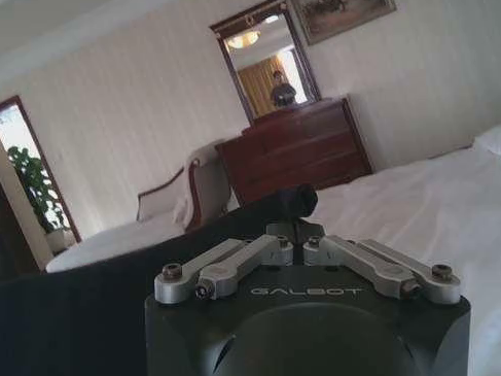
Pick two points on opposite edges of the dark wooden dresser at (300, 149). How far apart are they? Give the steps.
Real size ≈ 114.5 cm
Edges: (225, 168), (358, 135)
Apparent size = √((358 - 225)² + (168 - 135)²) = 137 px
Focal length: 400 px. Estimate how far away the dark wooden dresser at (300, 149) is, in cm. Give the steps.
Depth = focal length × real size / apparent size = 400 × 114.5 / 137 = 334.3 cm
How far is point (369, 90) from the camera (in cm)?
355.9
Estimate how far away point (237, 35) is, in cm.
368.2
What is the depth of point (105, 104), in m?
4.133
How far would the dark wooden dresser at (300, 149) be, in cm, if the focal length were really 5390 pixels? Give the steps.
Depth = focal length × real size / apparent size = 5390 × 114.5 / 137 = 4504.8 cm
